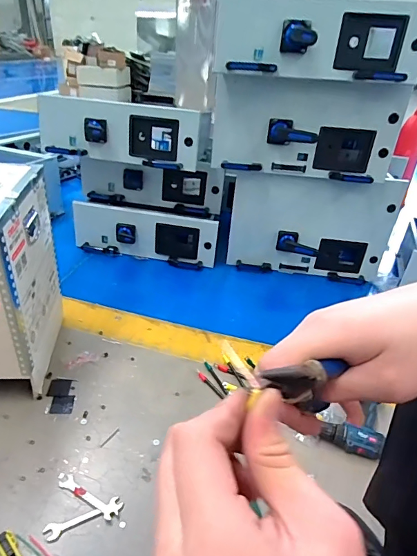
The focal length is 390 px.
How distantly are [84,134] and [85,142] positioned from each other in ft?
0.10

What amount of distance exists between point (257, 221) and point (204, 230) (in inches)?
7.95

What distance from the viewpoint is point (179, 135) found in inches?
53.71

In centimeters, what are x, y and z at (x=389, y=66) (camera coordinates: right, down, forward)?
(50.3, -58.7, 119.7)

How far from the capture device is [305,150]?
1332 millimetres

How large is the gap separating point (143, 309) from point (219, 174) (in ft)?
1.93

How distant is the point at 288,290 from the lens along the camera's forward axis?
1589mm

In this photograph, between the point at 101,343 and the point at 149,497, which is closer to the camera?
the point at 149,497

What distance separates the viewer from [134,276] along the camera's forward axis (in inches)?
61.24

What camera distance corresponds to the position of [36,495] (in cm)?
72.3

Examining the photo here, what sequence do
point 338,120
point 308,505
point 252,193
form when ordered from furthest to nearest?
point 252,193, point 338,120, point 308,505

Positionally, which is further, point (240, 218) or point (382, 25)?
point (240, 218)

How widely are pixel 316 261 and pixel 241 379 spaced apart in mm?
702

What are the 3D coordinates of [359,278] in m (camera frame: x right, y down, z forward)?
(0.581, 0.006, 1.563)

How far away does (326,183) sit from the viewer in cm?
140.2

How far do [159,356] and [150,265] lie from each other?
1.861 ft

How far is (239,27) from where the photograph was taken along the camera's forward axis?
3.793 ft

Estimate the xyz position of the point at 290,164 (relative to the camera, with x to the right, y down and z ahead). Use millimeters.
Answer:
(272, -376, 1382)

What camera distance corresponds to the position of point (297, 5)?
1.14 metres

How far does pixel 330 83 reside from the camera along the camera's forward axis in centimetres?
122.9

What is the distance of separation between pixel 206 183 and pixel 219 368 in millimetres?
785

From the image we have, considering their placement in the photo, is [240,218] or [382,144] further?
[240,218]

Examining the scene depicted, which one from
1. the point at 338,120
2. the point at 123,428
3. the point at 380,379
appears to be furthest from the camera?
the point at 338,120
